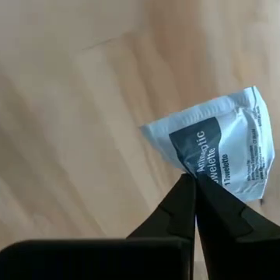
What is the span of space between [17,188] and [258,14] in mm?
186

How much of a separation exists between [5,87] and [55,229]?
0.339 ft

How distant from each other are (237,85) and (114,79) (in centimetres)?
8.3

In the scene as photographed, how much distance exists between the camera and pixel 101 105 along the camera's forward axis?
6.12 inches

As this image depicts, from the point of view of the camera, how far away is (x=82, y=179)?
17.5 cm

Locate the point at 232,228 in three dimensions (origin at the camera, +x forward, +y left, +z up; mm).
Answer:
(59, -23, -22)

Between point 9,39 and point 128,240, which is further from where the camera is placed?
point 9,39

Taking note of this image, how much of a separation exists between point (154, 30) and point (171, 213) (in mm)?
110

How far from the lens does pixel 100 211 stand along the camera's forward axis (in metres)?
0.190

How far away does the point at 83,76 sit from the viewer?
146 millimetres

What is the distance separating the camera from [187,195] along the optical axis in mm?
81

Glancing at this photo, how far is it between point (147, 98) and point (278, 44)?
97 millimetres

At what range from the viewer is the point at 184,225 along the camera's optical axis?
0.062 m

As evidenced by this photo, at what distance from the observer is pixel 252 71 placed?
164 mm

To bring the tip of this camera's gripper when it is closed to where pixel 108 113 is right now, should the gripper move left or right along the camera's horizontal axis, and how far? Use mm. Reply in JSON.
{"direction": "left", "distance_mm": 44}

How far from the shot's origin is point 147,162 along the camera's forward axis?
0.179 m

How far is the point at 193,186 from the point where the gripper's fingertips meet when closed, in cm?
1.8

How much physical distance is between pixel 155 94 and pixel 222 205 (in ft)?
0.329

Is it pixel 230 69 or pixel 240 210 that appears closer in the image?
pixel 240 210

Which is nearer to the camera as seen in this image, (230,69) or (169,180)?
(230,69)

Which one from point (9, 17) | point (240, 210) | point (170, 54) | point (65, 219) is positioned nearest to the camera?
point (240, 210)

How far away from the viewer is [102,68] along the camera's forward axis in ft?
0.479

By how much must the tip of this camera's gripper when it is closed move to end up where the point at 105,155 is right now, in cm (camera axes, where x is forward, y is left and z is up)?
(6.4, 4.7, 0.8)

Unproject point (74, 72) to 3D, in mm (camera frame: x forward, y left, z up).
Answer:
(144, 35, 37)

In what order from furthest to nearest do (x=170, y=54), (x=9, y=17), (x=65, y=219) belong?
(x=65, y=219) → (x=170, y=54) → (x=9, y=17)

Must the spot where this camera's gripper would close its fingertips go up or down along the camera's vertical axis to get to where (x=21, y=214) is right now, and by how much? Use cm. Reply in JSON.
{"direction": "down", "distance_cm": 3.1}

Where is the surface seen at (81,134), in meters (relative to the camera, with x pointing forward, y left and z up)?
(0.161, 0.035, 0.004)
